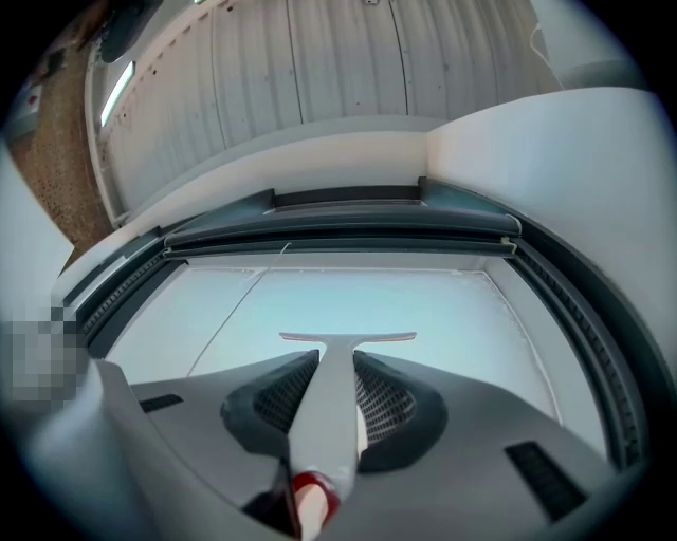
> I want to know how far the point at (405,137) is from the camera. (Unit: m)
around 0.637 m
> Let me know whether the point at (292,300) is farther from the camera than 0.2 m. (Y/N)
Y
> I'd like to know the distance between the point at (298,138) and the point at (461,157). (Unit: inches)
around 35.0 in
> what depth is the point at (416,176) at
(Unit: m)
around 0.743 m
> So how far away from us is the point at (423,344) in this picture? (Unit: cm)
around 16.5 cm
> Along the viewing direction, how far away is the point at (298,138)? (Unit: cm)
around 79.9 cm
